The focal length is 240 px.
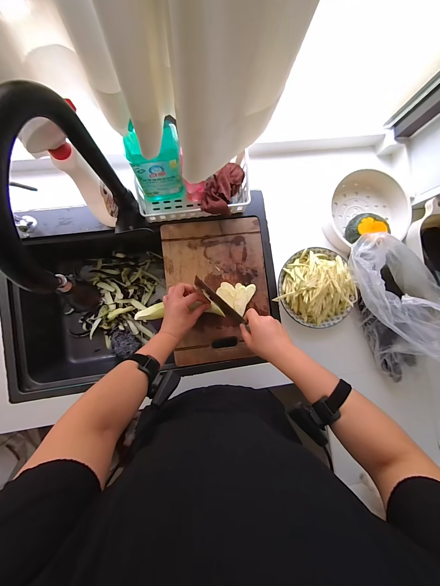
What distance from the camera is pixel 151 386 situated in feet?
1.39

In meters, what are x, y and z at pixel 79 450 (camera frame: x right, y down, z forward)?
(-0.167, 0.187, 0.286)

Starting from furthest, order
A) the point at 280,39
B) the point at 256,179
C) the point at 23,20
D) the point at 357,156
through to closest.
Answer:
the point at 256,179, the point at 357,156, the point at 23,20, the point at 280,39

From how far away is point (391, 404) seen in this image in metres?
0.66

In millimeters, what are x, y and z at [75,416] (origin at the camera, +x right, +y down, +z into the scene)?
(-188, 160, 313)

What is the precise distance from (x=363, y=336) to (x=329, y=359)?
0.12 metres

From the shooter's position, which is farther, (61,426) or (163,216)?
(163,216)

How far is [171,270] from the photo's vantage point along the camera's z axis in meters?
0.62

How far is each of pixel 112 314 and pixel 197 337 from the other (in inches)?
12.36

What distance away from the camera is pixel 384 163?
2.239 feet

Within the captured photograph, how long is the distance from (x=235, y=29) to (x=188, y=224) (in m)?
0.43

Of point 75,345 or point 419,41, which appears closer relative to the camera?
point 419,41

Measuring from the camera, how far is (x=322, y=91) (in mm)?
698

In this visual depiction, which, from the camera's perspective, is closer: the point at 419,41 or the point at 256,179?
the point at 419,41

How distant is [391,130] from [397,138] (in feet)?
0.10

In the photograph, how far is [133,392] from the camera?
0.38 m

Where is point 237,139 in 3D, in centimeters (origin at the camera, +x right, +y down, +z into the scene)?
(2.6, -23.7, 37.0)

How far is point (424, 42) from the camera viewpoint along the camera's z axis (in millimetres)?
523

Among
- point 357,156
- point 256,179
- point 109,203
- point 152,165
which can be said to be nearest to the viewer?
point 152,165

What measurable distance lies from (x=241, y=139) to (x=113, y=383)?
428 mm

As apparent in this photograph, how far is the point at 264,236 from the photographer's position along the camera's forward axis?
64.2 centimetres

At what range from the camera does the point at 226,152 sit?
0.39 meters

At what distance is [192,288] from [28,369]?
45.6cm
